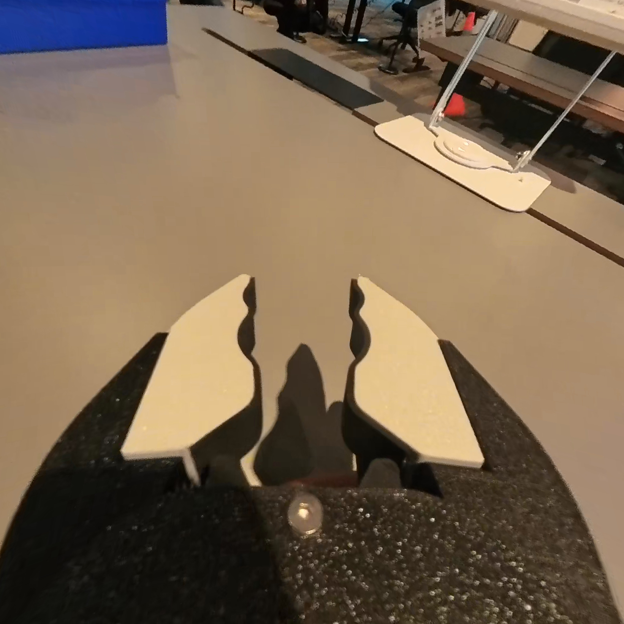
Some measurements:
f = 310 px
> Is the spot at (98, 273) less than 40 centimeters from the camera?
yes
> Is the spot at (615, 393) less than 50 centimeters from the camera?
yes
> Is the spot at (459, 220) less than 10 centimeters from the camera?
no
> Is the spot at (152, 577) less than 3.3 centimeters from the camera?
no
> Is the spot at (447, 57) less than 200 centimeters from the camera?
yes
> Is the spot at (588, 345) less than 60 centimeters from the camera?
yes
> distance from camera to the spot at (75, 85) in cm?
34.1
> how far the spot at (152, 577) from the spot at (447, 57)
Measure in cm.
182.6
